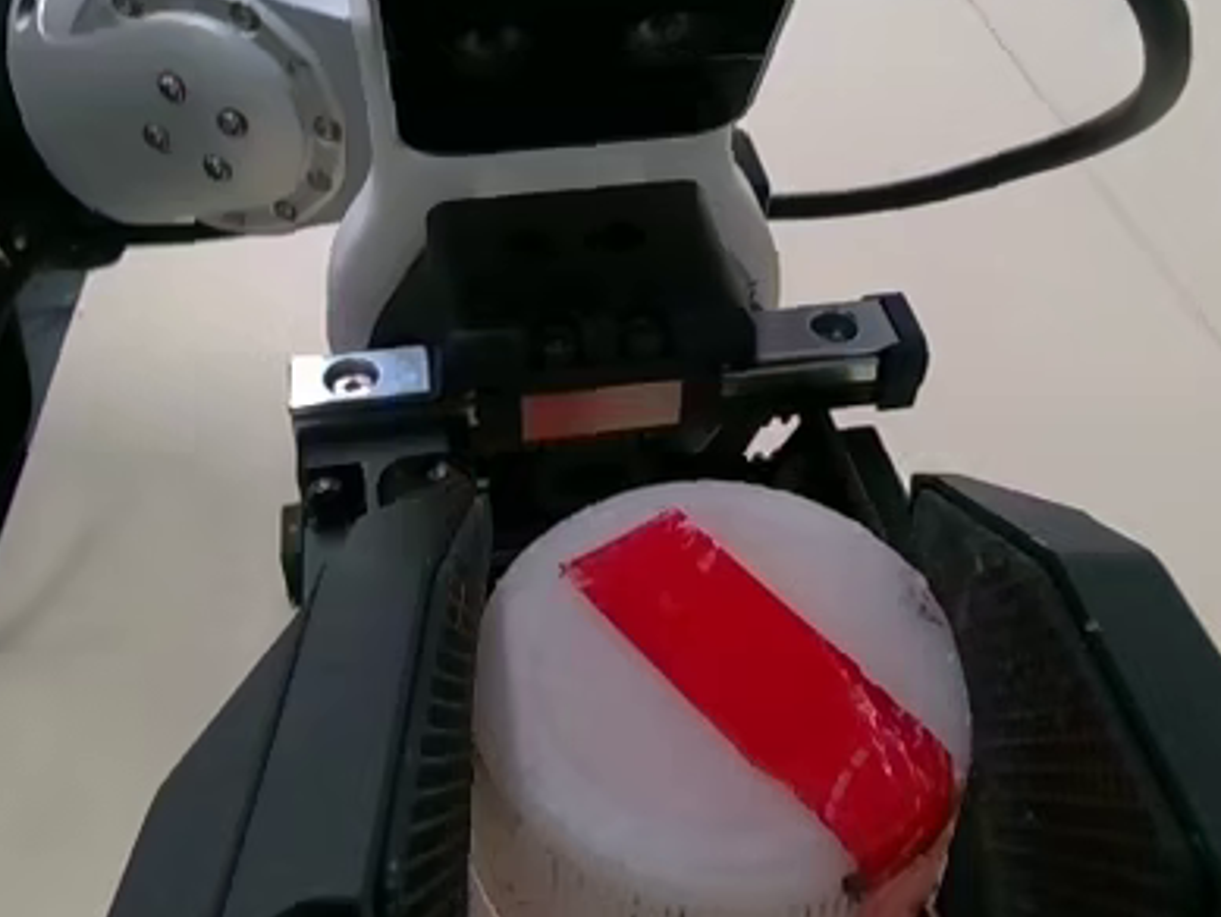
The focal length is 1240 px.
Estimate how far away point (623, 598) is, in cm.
9.3
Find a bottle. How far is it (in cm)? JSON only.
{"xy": [726, 733], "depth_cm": 8.6}
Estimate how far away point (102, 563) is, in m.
0.331
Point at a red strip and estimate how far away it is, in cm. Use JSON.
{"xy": [754, 667], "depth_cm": 8.8}
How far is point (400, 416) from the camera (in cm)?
14.3
